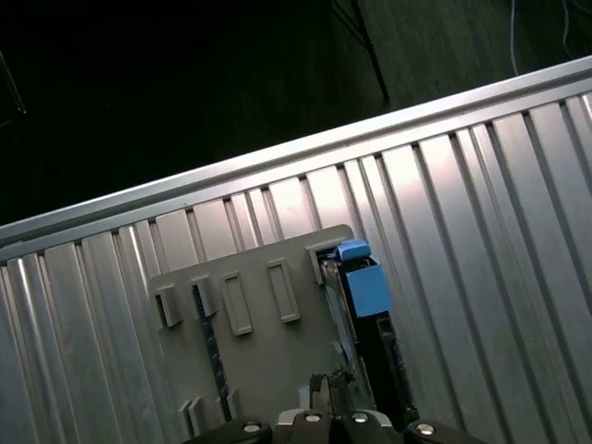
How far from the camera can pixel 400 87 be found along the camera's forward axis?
1.148 meters

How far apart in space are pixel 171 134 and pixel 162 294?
3.125 feet

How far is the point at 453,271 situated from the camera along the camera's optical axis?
1.181ft

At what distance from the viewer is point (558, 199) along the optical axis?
362 mm

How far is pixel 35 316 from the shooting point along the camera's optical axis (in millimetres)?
361

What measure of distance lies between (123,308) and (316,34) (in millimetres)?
1098

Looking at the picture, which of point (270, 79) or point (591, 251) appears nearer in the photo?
point (591, 251)

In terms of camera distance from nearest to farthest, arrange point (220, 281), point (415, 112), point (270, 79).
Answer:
1. point (220, 281)
2. point (415, 112)
3. point (270, 79)

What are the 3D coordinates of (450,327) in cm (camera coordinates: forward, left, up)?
(35.6, -15.1, -9.9)

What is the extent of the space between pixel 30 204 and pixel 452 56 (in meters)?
1.441

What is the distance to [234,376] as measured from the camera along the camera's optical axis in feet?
1.138

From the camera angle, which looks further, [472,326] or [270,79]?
[270,79]

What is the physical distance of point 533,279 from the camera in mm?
358

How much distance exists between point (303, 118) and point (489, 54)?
626 mm

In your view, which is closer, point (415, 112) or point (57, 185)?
point (415, 112)

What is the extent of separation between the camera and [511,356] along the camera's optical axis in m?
0.354

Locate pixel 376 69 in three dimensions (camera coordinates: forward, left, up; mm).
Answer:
(1114, -245, 478)

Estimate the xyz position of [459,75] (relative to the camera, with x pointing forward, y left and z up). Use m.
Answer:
(1.146, -0.516, 0.476)

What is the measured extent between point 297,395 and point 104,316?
8.02 inches

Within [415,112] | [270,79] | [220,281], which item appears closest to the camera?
[220,281]

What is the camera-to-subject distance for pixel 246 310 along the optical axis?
0.345 m

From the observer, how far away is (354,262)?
0.703 feet

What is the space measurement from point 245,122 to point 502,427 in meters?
1.030
